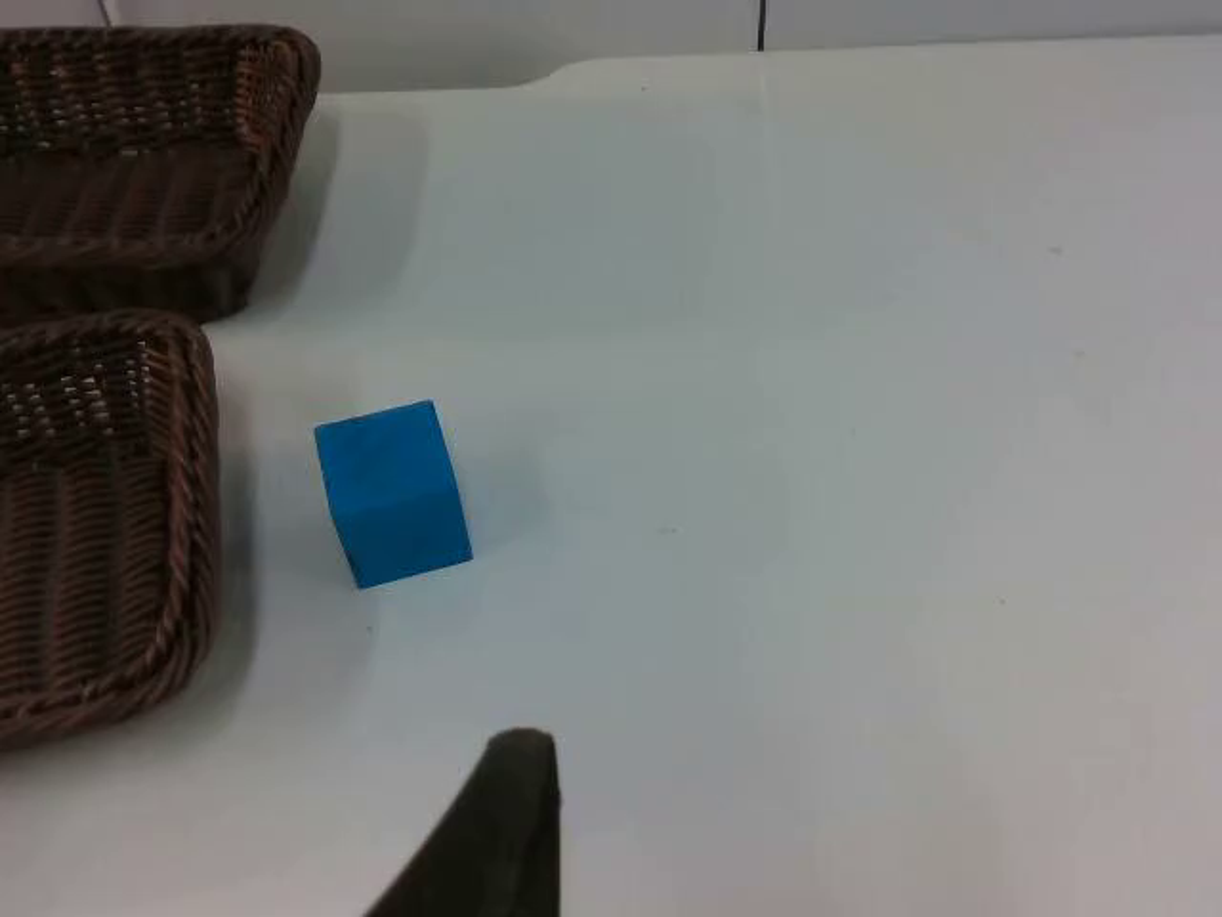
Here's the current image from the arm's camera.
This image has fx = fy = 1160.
### Tell me the width of the blue cube in the real world. Reply in plain English.
About 4.7 cm.

### How long do you think the blue cube is? Reply in plain English.
Somewhere around 6.6 cm.

